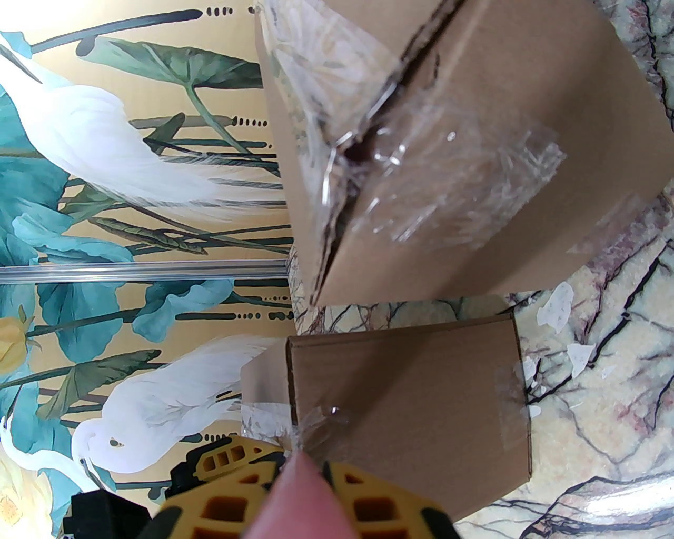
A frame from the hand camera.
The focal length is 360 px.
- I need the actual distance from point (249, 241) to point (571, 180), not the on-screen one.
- 747 mm.
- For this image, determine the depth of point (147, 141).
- 492 mm.
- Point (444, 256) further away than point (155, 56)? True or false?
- False.
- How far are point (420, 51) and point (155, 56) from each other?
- 452 mm.
